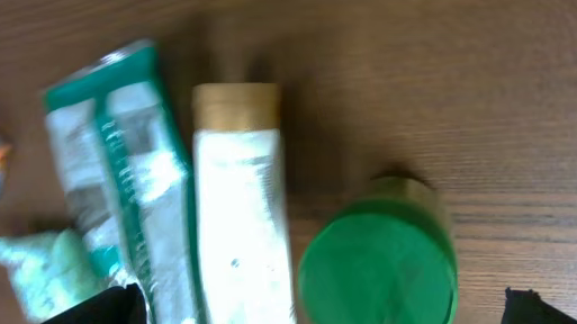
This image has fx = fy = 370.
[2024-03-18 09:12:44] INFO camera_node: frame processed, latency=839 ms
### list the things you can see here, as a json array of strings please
["container with a green top", "white item with a tan end", "green and silver shiny packet", "pale green shiny item", "small orange item at the edge", "brown wooden surface", "black gripper tips"]

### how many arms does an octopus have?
an octopus has eight arms.

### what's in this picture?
a close-up of a green-topped container, a white item with a tan end and some shiny green and silver packaging on a brown wooden surface.

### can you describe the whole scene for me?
a few items sit on a dark brown wooden surface, seen from above and a bit blurry. there's a round green-topped container on the right, with a white item with a tan end and shiny green and silver packaging to its left. two dark gripper tips poke in at the bottom.

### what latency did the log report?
839 ms

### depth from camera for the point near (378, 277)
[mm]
143

